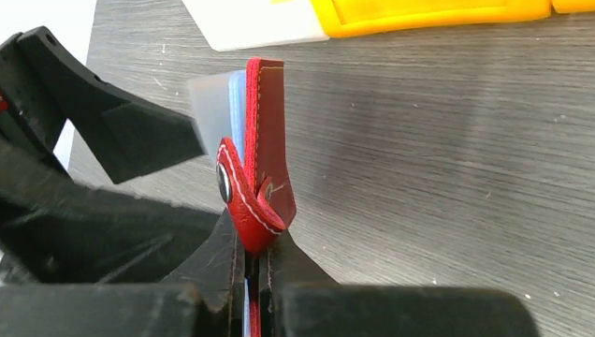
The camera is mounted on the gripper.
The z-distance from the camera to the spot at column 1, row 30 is 57 cm.
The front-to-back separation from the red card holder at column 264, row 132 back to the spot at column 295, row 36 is 15 cm.
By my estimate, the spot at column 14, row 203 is 12 cm from the camera.
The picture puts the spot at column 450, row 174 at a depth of 23 cm.
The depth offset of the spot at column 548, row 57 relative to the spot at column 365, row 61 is -7 cm.
